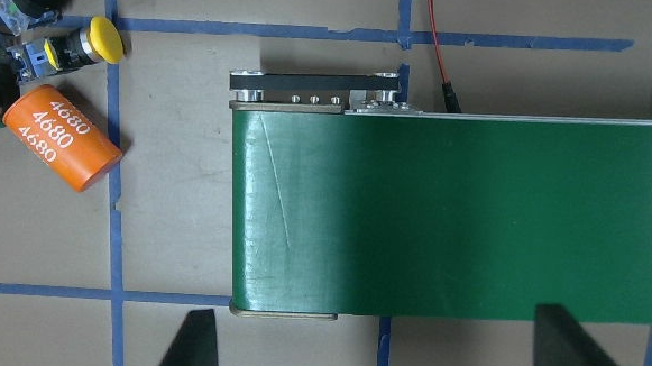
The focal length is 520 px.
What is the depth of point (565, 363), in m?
0.125
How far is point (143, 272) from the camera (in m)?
0.459
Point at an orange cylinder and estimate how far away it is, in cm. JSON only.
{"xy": [44, 120], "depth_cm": 39.7}
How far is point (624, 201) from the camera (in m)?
0.368
